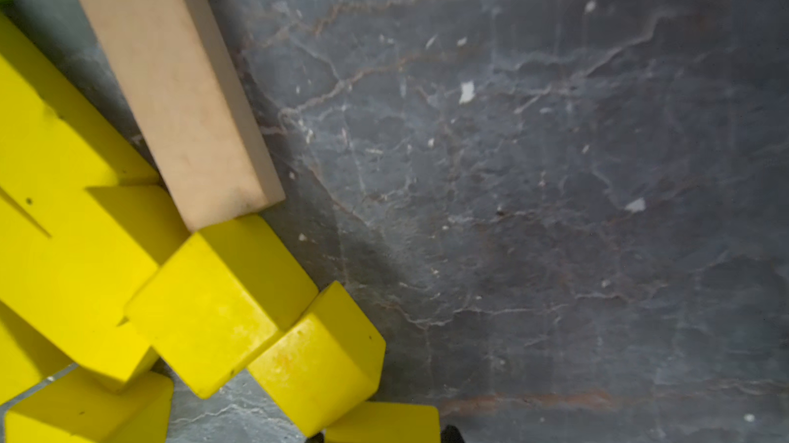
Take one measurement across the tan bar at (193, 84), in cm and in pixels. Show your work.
Actual span ~ 2.8 cm
Edge pixels: (132, 113), (233, 66)
Span in pixels = sqrt((233 - 132)**2 + (113 - 66)**2) = 111 px
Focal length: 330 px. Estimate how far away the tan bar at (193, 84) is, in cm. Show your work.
Depth = focal length * actual span / span in pixels = 330 * 2.8 / 111 = 8.3 cm
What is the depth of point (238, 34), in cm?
8.9
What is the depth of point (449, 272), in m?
0.100
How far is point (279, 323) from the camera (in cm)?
8.1
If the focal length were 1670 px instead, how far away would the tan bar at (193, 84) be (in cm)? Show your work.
Depth = focal length * actual span / span in pixels = 1670 * 2.8 / 111 = 42.1 cm
